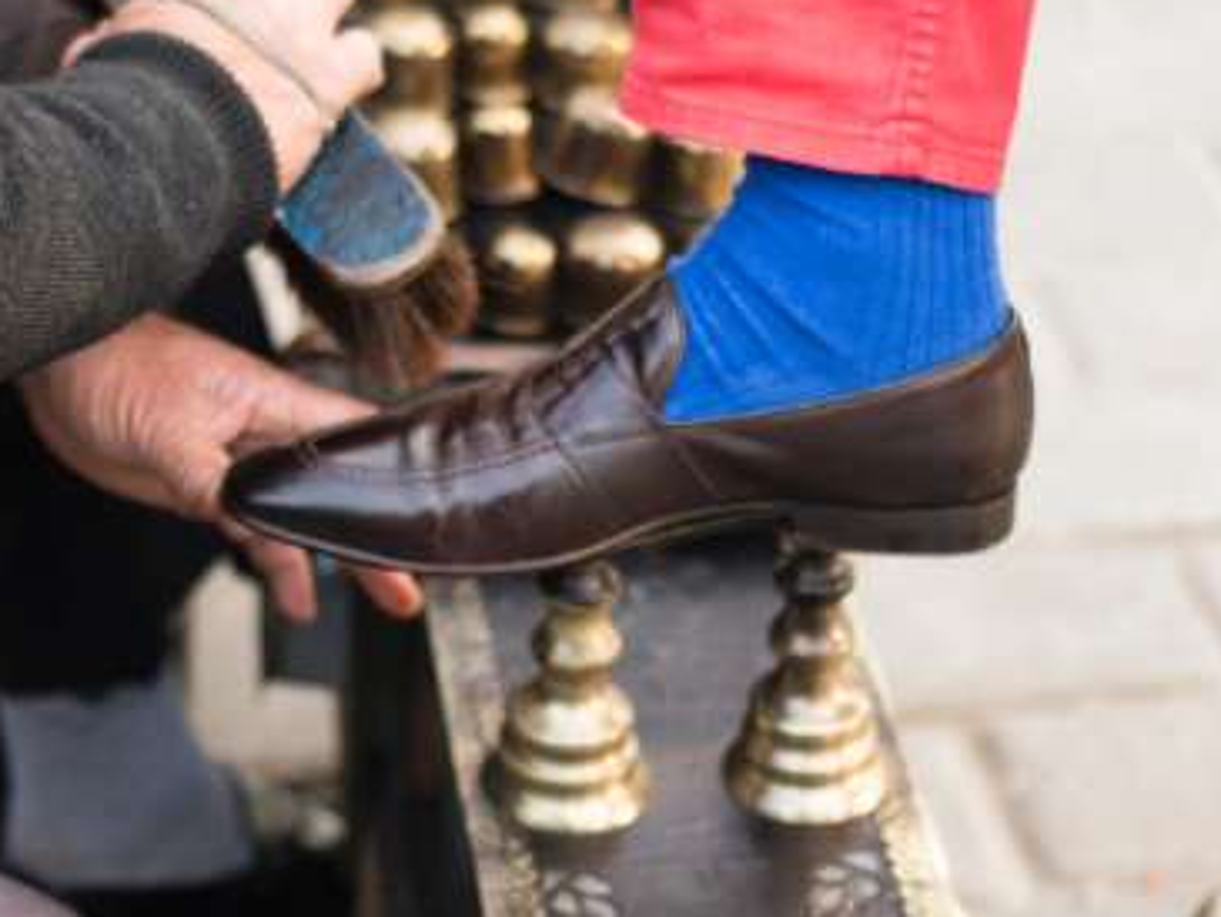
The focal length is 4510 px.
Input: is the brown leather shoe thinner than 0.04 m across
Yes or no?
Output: no
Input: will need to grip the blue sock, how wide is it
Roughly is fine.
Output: roughly 0.1 m
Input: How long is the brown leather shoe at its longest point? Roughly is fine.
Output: roughly 0.3 m
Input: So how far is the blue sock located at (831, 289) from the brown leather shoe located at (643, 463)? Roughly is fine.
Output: roughly 0.1 m
